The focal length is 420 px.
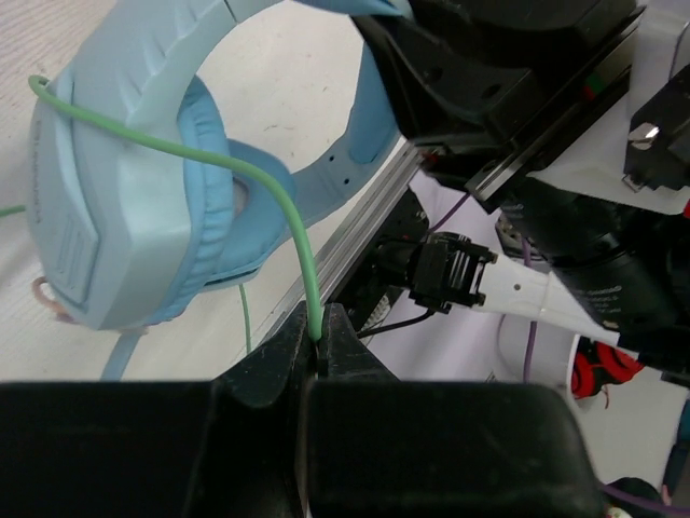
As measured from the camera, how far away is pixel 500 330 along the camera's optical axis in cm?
84.9

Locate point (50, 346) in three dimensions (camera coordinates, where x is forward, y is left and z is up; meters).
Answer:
(0.318, 0.218, -0.064)

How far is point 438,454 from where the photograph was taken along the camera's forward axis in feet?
0.101

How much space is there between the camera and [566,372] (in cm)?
76.3

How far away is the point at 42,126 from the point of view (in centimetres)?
14.6

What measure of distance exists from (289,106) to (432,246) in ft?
0.694

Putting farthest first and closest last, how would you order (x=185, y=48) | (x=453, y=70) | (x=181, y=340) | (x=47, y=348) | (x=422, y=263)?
(x=422, y=263) → (x=181, y=340) → (x=47, y=348) → (x=453, y=70) → (x=185, y=48)

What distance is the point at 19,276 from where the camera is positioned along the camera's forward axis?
0.977ft

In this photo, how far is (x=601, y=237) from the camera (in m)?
0.176

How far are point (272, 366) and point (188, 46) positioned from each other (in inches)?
3.90

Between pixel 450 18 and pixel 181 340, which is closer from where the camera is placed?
pixel 450 18

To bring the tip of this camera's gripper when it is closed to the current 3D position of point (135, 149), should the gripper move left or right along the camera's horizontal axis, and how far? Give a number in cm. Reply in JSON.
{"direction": "left", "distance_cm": 6.0}

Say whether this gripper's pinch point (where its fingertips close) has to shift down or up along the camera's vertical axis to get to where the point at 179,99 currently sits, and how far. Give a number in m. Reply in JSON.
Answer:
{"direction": "up", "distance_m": 0.069}

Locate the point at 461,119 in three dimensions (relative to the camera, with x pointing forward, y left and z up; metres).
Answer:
(0.159, -0.047, 0.054)

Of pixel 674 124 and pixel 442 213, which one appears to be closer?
pixel 674 124

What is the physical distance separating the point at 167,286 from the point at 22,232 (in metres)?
0.208

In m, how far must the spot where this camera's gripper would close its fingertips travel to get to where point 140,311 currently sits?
0.075

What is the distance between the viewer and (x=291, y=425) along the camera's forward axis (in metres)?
0.062

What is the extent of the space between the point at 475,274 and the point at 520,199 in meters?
0.280

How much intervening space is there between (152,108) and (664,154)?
0.457ft

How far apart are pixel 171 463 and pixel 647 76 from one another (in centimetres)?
11.3

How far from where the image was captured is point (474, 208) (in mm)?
720

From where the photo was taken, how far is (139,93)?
127 millimetres

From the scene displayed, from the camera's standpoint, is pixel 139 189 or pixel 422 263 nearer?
pixel 139 189

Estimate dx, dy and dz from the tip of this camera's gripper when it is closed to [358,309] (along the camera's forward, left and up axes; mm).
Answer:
(397, -33, -42)

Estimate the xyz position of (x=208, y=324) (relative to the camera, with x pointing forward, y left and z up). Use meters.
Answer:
(0.409, 0.124, -0.059)

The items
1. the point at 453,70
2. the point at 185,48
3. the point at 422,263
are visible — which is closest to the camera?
the point at 185,48
